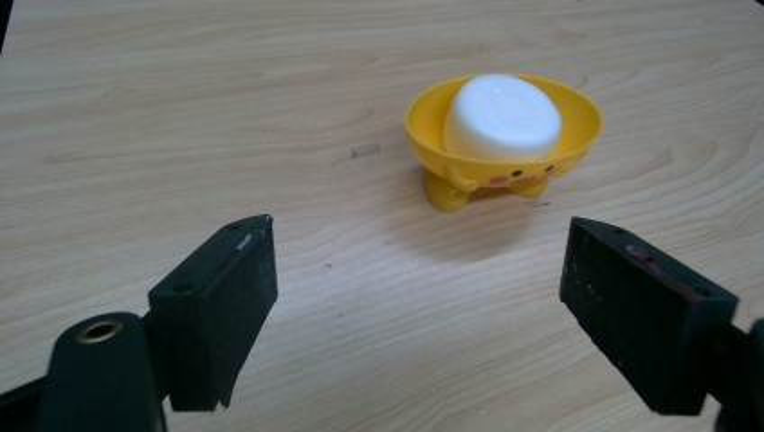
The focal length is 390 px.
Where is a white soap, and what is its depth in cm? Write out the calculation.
Position in the image: (500, 114)
Edges: (447, 117), (561, 117)
Size in the image = 561 - 447 = 114 px
Actual size ≈ 6.5 cm
Depth = focal length · actual size / size in the image = 390 · 6.5 / 114 = 22.2 cm
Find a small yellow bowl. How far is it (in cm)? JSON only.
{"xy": [577, 144], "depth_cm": 23.6}
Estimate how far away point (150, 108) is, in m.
0.276
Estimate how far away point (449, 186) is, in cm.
24.5
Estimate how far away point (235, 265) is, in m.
0.076
